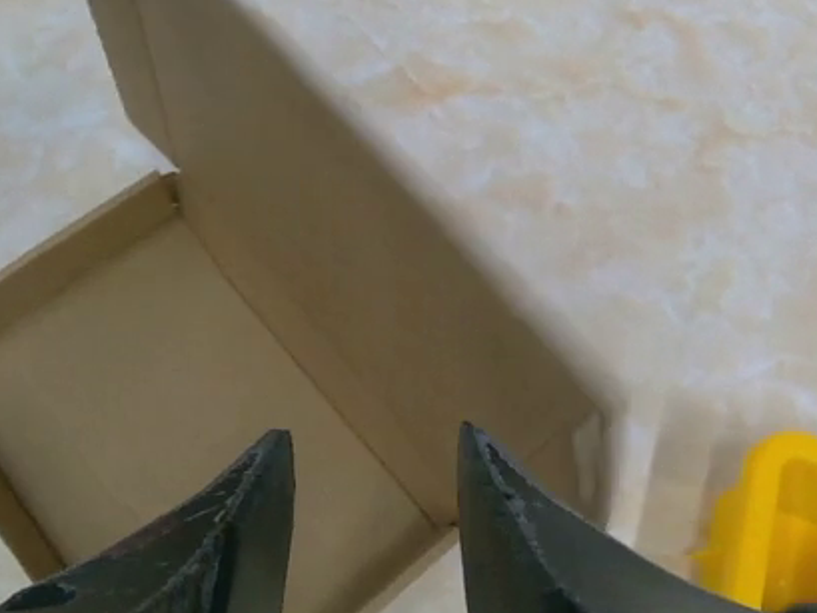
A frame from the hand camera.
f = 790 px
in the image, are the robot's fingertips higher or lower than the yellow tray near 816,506 higher
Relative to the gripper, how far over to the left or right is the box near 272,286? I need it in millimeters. 49 mm to the left
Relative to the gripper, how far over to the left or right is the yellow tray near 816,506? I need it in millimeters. 183 mm to the right
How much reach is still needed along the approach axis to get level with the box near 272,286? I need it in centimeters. 15.6 cm
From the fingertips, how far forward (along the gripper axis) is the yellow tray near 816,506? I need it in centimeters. 7.7 cm
